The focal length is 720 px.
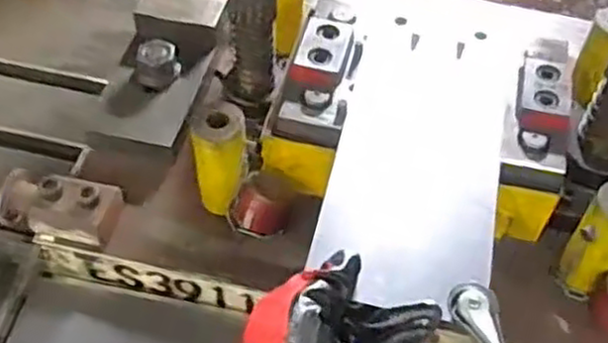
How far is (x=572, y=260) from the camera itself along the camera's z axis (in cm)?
55.5

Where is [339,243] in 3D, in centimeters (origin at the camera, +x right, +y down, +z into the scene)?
(2.4, 4.9, 49.0)

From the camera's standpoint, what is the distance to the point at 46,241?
0.595m

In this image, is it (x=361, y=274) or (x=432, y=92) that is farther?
(x=432, y=92)

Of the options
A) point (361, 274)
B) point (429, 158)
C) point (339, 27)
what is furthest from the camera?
point (339, 27)

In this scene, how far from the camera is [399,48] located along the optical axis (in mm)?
616

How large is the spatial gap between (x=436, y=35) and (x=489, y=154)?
0.134m

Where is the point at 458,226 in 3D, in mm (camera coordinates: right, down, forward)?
(108, 38, 501)

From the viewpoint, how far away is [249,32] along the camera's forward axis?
573 mm

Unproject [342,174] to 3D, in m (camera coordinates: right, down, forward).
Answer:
(0.028, 0.003, 0.525)

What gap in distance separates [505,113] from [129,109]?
32.9 cm

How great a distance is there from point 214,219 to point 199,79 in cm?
13.7

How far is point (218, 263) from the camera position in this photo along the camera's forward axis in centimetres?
58.6

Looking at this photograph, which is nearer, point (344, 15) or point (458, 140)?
point (458, 140)

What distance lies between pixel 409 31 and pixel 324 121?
129mm

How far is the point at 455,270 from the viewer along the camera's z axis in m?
0.477

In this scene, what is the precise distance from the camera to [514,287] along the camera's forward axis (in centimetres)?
61.6

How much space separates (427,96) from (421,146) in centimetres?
5.5

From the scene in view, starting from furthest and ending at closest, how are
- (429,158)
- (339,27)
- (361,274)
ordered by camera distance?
(339,27) > (429,158) > (361,274)

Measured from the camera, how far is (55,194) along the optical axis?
56.8 centimetres

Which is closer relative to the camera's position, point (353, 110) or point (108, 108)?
point (353, 110)

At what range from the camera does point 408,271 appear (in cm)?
47.7

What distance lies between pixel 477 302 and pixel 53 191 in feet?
1.092
